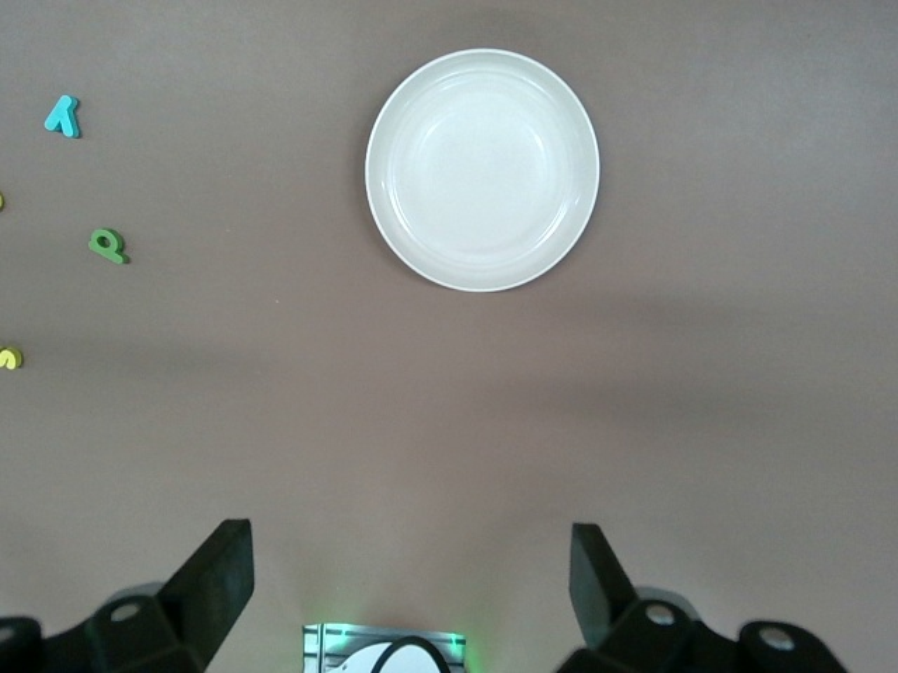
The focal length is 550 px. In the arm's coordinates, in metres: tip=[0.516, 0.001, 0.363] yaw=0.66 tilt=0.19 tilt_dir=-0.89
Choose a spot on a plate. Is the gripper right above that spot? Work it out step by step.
Plate: at (481, 161)
Going straight down, the gripper lands at: (434, 286)
Gap right in the image: about 0.044 m
Gap up in the image: about 0.112 m
Image right, in the arm's axes = (cos(yaw), sin(yaw)) = (cos(0.66), sin(0.66)) = (0.790, 0.613)
Image up, in the arm's axes = (-sin(yaw), cos(yaw)) = (-0.613, 0.790)
Move = gap right * image right + gap up * image up = 0.044 * (0.790, 0.613) + 0.112 * (-0.613, 0.790) = (-0.034, 0.115) m
New position = tip + move = (0.516, 0.001) + (-0.034, 0.115) = (0.482, 0.116) m
Length of the move = sqrt((-0.034)^2 + 0.115^2) = 0.120 m
Lined up (within 0.02 m)? 0.120 >= 0.02, so no
